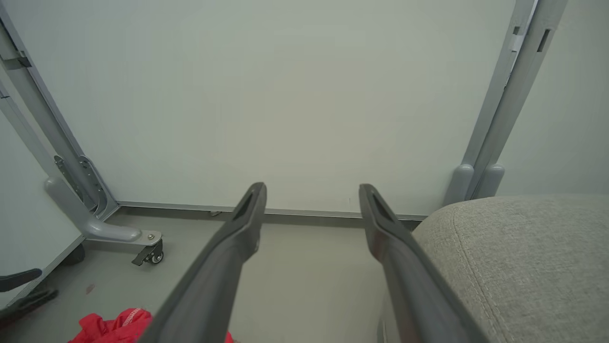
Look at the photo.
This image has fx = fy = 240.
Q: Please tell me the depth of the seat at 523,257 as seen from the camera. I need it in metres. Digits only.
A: 0.191
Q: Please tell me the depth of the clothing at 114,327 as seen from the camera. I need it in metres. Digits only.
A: 0.320
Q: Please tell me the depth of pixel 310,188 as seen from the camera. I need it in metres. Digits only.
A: 0.587
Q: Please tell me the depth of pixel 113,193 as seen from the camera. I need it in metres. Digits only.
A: 0.677
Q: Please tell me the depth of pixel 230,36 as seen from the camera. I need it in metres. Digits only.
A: 0.415
